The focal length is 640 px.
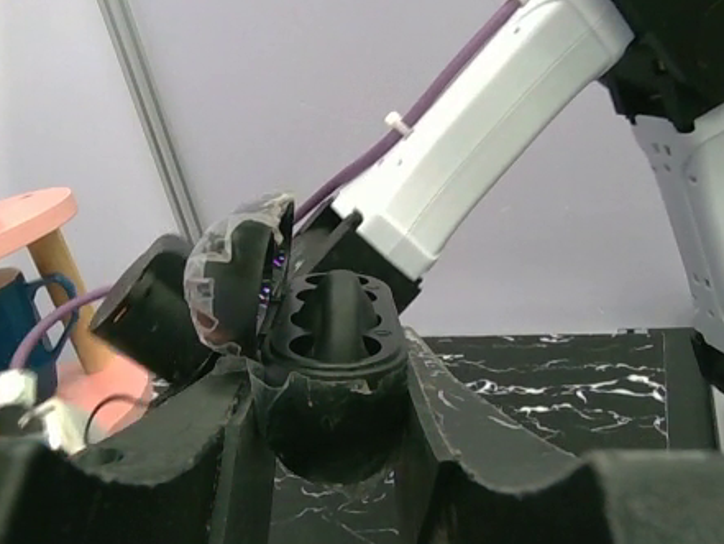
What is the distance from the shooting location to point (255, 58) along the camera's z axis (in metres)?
0.881

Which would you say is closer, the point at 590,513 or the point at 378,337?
the point at 590,513

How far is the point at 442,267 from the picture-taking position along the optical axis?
0.922m

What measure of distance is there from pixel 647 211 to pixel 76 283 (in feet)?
2.130

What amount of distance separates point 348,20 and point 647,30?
0.549 meters

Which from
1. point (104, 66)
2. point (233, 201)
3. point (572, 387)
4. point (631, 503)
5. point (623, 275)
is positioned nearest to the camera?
point (631, 503)

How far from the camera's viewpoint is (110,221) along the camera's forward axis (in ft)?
3.007

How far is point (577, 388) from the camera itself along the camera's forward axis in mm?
708

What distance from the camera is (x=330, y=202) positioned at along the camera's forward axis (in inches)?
14.83

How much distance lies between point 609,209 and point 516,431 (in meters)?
0.779

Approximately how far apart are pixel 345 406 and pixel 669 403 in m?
0.647

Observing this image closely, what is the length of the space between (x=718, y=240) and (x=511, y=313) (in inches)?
20.07

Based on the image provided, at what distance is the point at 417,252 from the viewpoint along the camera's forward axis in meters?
0.349

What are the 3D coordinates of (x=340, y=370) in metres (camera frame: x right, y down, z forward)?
(-0.003, 0.016, 0.102)

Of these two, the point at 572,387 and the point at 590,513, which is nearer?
the point at 590,513

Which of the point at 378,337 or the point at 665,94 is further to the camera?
the point at 665,94

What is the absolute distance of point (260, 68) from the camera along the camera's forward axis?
34.88 inches

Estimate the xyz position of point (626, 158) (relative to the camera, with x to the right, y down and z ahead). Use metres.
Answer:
(0.316, -0.136, 0.770)

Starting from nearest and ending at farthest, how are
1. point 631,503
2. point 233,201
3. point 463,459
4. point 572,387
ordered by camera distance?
point 631,503
point 463,459
point 572,387
point 233,201

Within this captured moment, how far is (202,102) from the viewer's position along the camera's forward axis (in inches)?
37.10

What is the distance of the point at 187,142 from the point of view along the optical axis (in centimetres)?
98.3

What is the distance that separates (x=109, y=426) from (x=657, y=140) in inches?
17.06

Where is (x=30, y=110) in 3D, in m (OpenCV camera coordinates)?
(-0.426, -0.207, 0.800)
